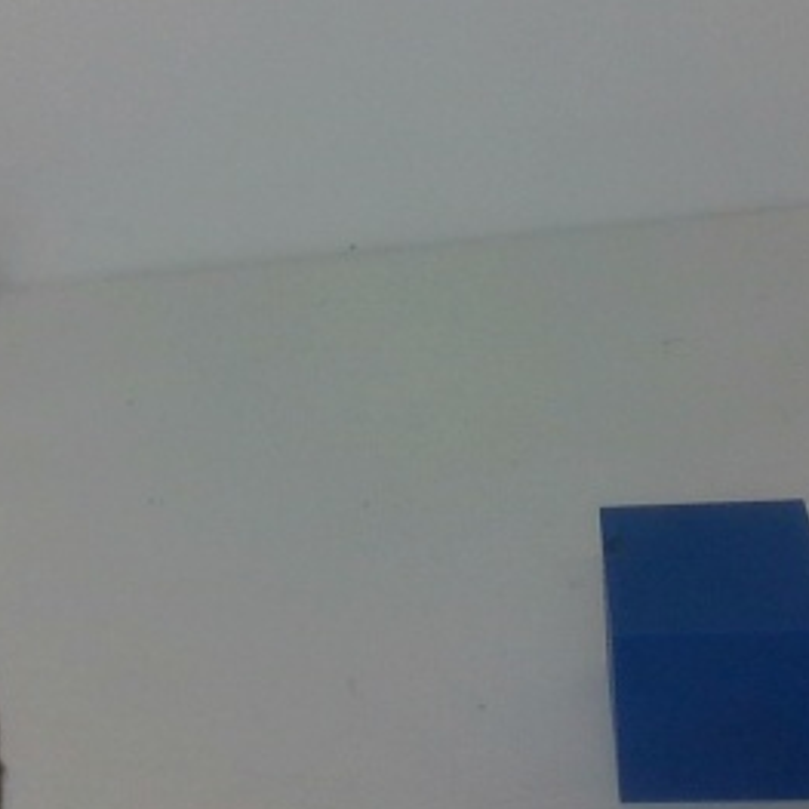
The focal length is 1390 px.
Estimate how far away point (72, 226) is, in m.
0.651
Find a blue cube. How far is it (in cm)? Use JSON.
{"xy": [718, 641], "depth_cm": 30.4}
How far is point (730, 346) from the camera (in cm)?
53.2
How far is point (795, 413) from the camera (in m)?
0.482
